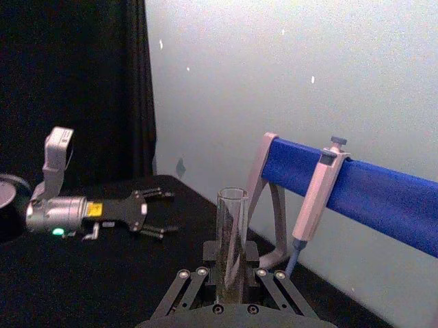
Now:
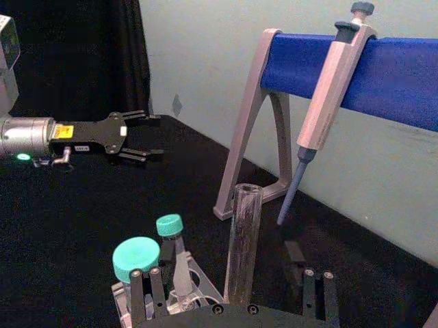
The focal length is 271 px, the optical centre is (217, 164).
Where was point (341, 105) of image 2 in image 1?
[326, 206]
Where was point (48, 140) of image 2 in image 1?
[82, 218]
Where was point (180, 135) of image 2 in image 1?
[184, 198]
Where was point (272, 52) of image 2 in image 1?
[271, 152]
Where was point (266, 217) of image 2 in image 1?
hidden
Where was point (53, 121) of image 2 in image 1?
[85, 200]
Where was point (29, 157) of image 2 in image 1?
[62, 232]
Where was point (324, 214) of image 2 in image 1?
[316, 284]
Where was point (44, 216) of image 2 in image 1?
[64, 283]
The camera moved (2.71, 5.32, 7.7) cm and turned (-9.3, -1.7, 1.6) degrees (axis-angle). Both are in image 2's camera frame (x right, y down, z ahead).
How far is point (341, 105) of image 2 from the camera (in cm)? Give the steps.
Match in image 1: (326, 206)
Lens distortion: small
Without the rotation = (326, 206) rotated by (9.3, 1.7, -1.6) degrees = (335, 159)
Shift in y = 159 - 105 = 54 px
Pixels from centre = 159 - 164 = -5 px
Depth = (focal length × move down - pixels from centre × move ahead) / shift = (271 × 5.32 - (-5) × 7.7) / 54 = (1441.72 - (-38.5)) / 54 = 1480.22 / 54 = 27.4 cm
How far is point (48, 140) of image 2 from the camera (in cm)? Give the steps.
Match in image 1: (82, 218)
Lens distortion: small
Without the rotation = (82, 218) rotated by (9.3, 1.7, -1.6) degrees = (95, 176)
Shift in x = 95 - 48 = 47 px
Pixels from centre = 95 - 217 = -122 px
Depth = (focal length × move right - pixels from centre × move ahead) / shift = (271 × 2.71 - (-122) × 7.7) / 47 = (734.41 - (-939.4)) / 47 = 1673.81 / 47 = 35.6 cm
